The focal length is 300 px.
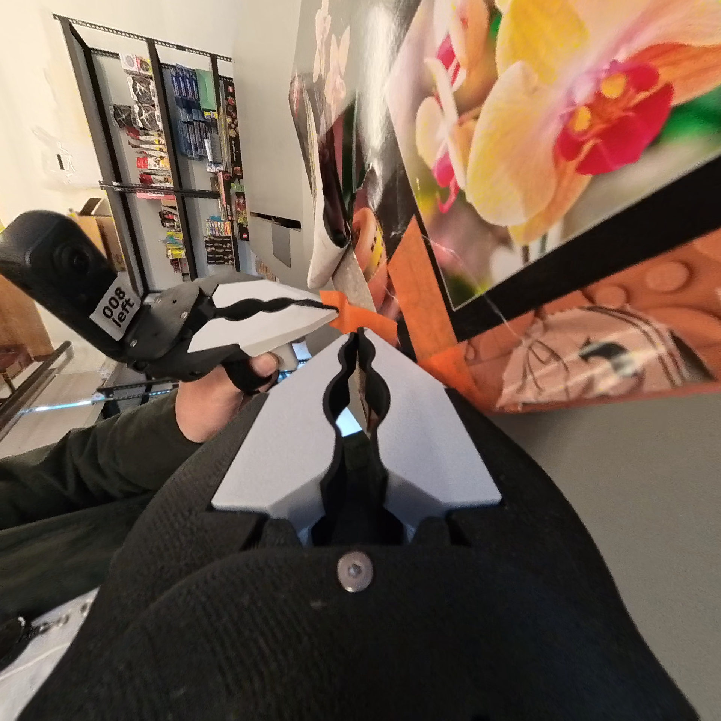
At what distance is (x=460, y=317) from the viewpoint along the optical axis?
0.291 ft

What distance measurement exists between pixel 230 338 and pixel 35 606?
0.264 metres

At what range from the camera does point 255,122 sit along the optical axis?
3.160ft

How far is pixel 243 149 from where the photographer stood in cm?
133.4

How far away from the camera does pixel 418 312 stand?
0.351ft

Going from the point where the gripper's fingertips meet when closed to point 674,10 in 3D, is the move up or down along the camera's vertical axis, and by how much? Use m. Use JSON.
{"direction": "up", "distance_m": 0.038}

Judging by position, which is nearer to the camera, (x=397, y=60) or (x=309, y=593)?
(x=309, y=593)

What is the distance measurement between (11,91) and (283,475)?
503.8 centimetres

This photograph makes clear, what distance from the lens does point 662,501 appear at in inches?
4.26

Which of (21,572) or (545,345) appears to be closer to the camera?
(545,345)

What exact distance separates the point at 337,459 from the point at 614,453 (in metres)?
0.117

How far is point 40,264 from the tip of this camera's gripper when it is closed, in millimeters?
169

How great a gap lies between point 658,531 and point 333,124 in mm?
214

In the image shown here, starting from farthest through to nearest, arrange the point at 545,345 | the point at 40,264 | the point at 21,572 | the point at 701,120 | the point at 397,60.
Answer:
the point at 21,572, the point at 40,264, the point at 397,60, the point at 545,345, the point at 701,120

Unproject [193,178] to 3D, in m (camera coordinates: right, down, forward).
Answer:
(-2.052, -2.241, 3.726)

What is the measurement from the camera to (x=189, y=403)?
0.815 ft

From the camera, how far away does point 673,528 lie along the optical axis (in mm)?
106

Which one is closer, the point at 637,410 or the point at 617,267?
the point at 617,267

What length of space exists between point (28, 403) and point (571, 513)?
14.456 ft

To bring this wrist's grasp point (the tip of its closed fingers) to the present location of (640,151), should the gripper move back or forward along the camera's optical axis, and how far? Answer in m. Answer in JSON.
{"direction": "back", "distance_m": 0.106}

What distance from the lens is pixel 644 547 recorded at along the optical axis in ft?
0.378

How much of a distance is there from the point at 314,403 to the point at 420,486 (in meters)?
0.039

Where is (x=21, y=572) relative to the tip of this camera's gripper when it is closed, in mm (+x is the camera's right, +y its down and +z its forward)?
(-277, 187, 95)

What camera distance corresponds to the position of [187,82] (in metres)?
2.954

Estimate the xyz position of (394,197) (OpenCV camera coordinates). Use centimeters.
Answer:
(1.2, -5.8, 10.7)

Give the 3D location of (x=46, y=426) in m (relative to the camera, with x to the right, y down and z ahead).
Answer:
(-2.870, 0.598, 2.760)

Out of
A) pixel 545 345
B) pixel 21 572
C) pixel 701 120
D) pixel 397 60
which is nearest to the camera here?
pixel 701 120
